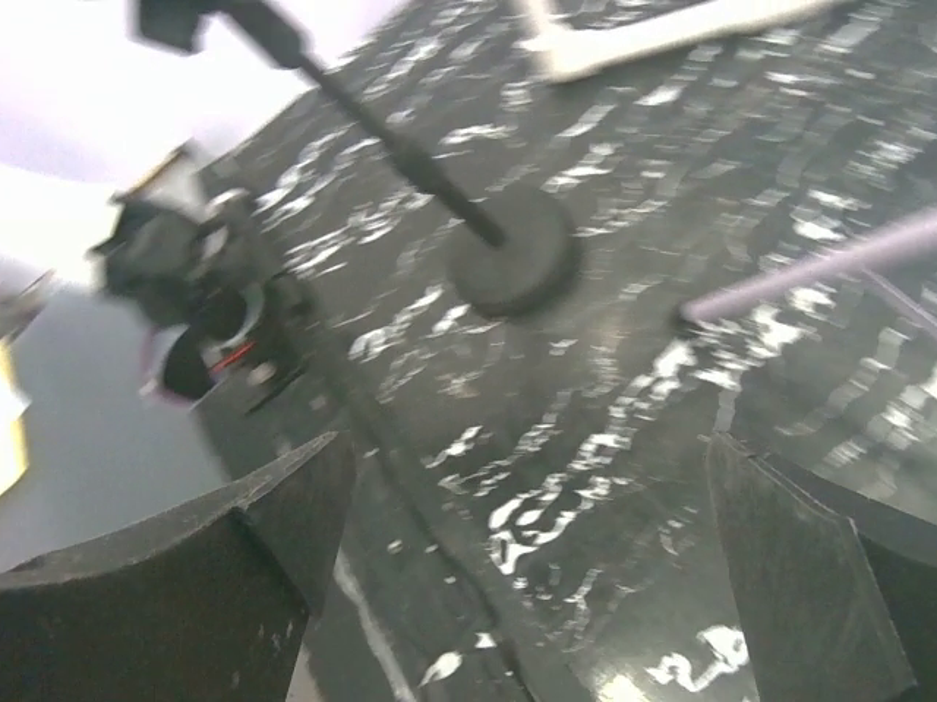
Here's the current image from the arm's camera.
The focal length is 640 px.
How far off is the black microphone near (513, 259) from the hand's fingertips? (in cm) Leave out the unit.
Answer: 36.4
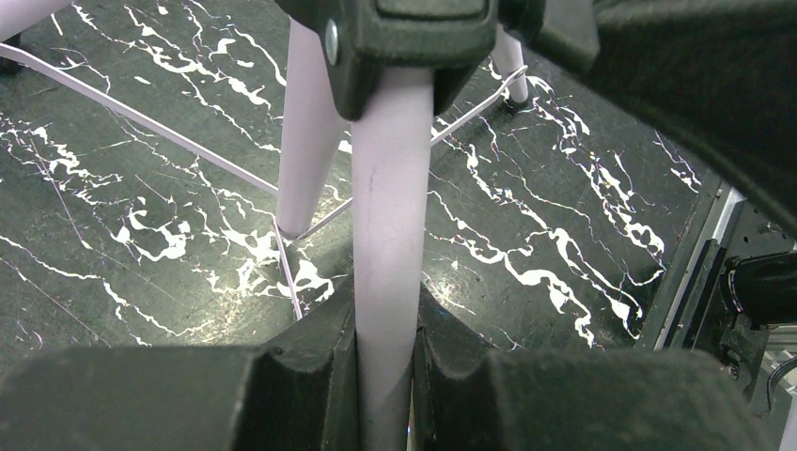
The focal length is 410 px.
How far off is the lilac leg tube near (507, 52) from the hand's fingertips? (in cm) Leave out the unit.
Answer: 29.0
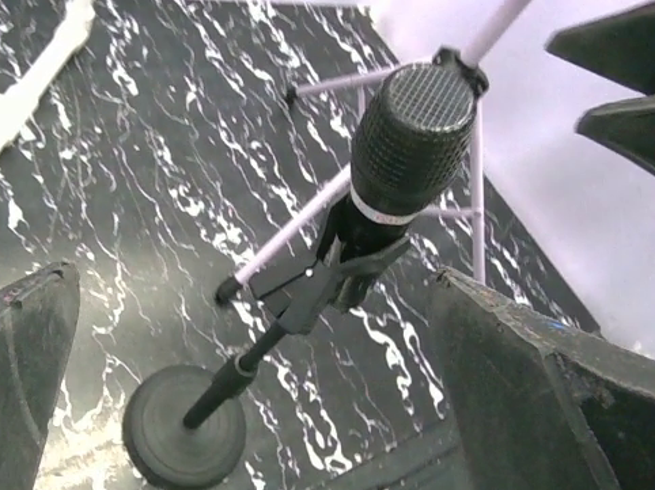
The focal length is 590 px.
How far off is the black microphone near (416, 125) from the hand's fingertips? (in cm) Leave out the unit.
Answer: 9.5
